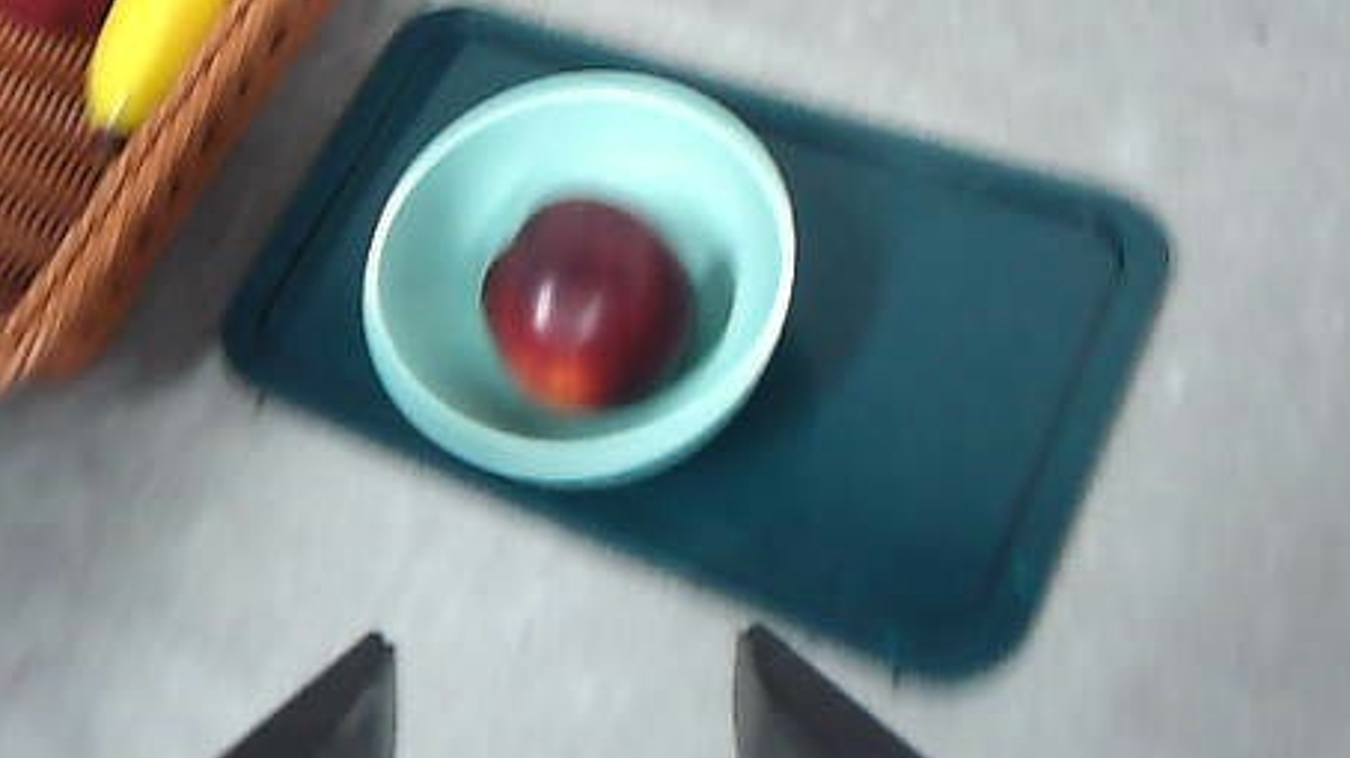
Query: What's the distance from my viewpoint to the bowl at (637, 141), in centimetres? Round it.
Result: 40 centimetres.
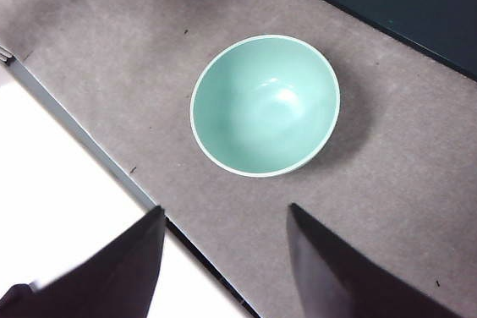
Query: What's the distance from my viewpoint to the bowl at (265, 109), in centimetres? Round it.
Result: 36 centimetres.
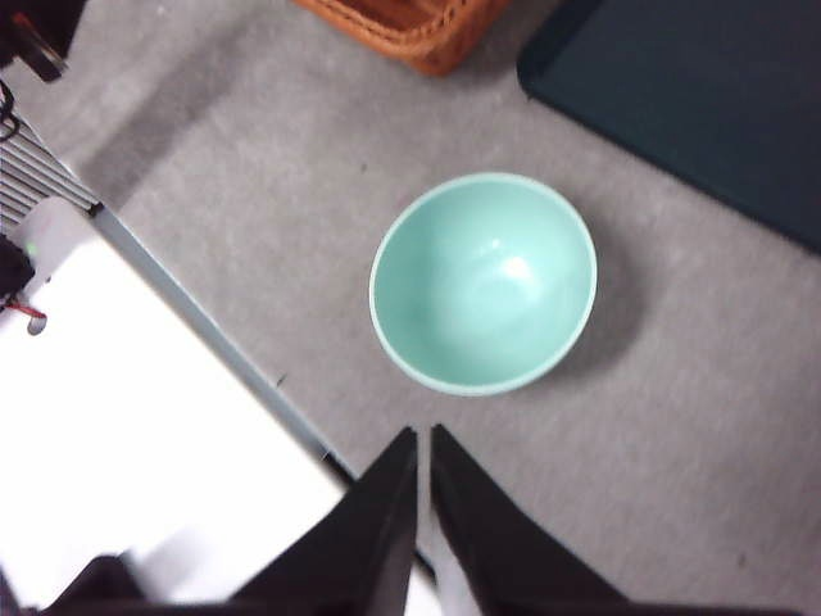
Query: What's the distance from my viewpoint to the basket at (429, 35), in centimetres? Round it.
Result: 35 centimetres.
